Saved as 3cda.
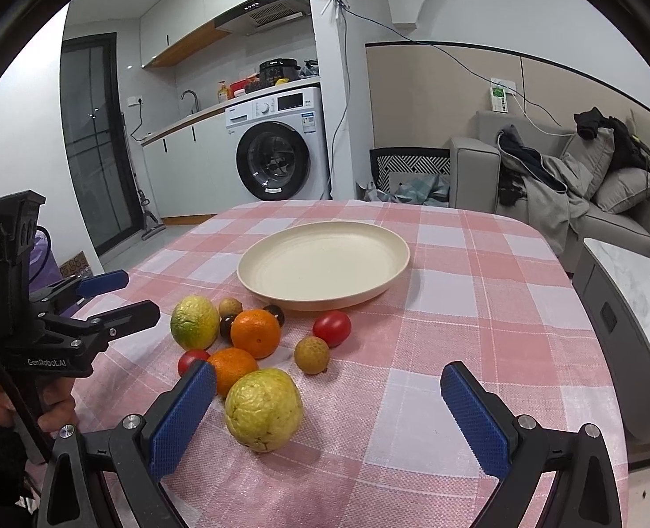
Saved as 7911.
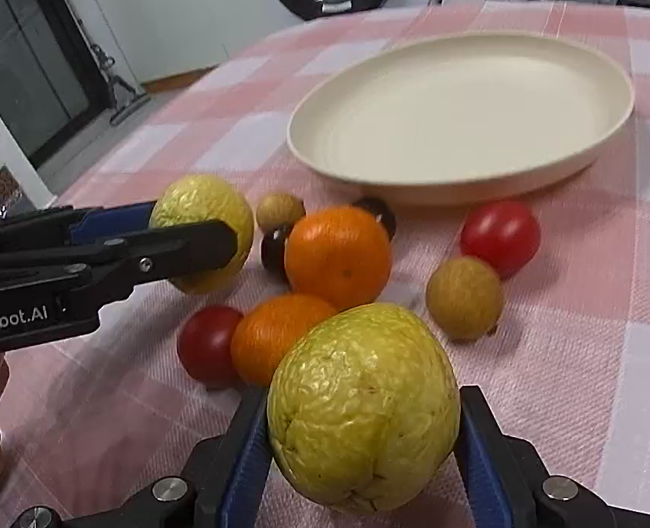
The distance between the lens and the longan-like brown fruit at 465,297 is 14 centimeters.
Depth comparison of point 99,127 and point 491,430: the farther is point 99,127.
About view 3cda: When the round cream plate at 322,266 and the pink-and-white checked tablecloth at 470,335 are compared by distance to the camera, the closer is the pink-and-white checked tablecloth.
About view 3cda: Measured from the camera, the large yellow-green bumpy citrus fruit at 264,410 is 12 centimeters away.
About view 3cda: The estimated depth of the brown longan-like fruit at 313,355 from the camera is 18 centimeters.
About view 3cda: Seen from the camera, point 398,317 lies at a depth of 24 centimeters.
